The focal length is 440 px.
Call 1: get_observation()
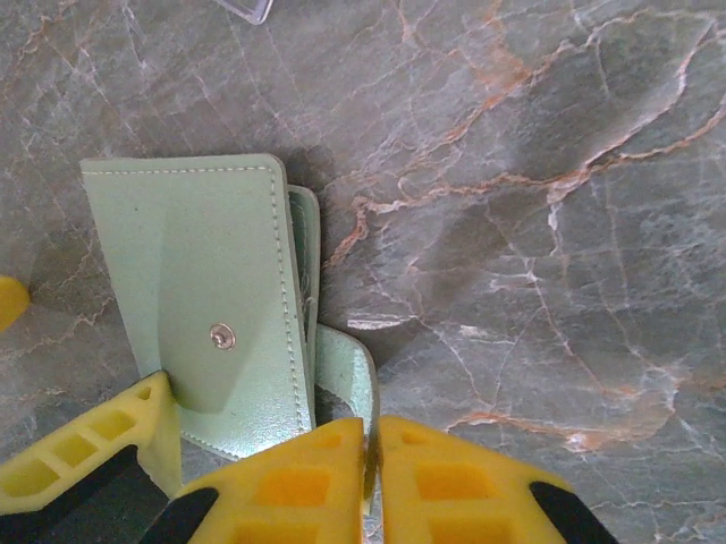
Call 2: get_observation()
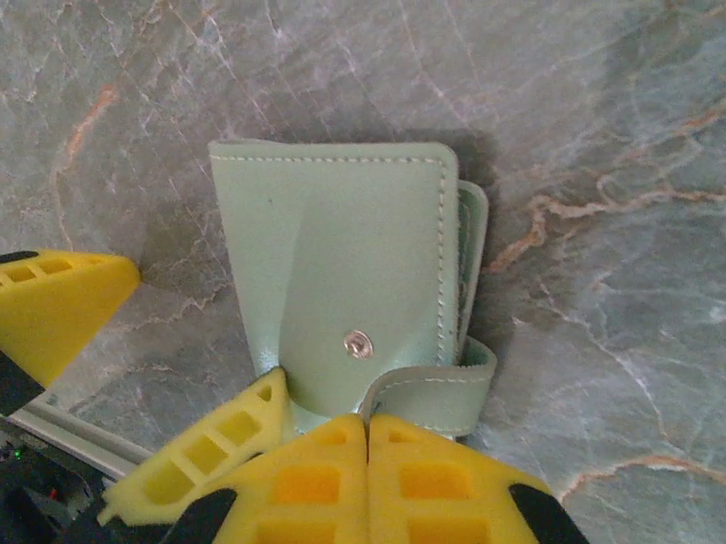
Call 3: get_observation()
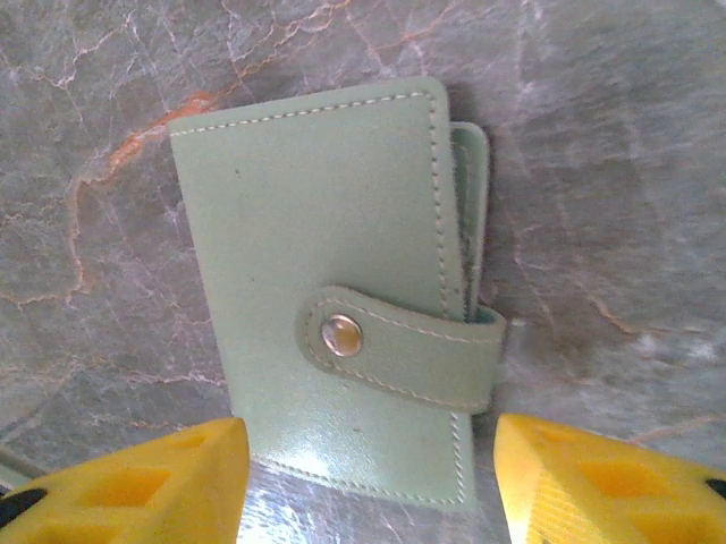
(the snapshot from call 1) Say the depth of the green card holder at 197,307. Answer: I'd estimate 5.3 inches.
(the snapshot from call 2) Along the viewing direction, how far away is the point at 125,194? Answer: It's about 7.1 inches away.
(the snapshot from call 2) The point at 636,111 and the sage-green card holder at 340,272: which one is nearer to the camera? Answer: Closer: the point at 636,111
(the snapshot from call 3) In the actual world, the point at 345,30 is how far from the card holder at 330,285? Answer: About 2.3 inches.
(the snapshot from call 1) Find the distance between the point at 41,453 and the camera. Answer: Somewhere near 4.6 inches.
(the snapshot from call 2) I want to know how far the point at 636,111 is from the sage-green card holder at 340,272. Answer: Just about 2.9 inches.
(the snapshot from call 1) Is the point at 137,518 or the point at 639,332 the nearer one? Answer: Going with the point at 639,332.
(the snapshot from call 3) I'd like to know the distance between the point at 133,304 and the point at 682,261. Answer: ~6.8 inches
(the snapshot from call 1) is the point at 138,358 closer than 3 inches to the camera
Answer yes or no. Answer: No.
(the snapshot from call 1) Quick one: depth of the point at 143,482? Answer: Close to 5.1 inches.
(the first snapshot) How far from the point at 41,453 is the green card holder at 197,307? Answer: It comes to 2.2 inches.
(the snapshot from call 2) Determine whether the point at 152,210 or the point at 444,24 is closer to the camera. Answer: Going with the point at 444,24.
